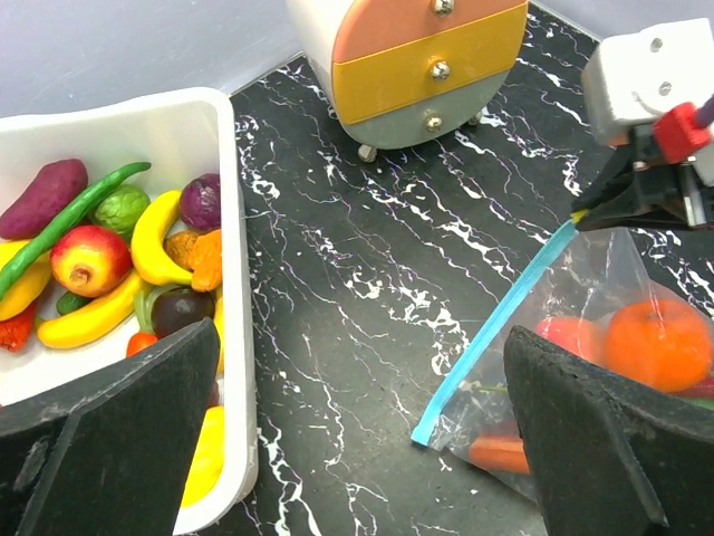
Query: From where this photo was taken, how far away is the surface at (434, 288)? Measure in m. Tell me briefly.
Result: Estimated at 0.540 meters.
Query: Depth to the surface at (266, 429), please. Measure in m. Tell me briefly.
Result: About 0.480 meters.
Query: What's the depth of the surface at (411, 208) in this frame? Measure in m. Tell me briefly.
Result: I'd estimate 0.595 meters.
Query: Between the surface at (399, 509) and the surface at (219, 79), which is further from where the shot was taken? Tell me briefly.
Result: I'd go with the surface at (219, 79).
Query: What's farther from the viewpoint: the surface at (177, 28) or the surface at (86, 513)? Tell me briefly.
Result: Probably the surface at (177, 28).
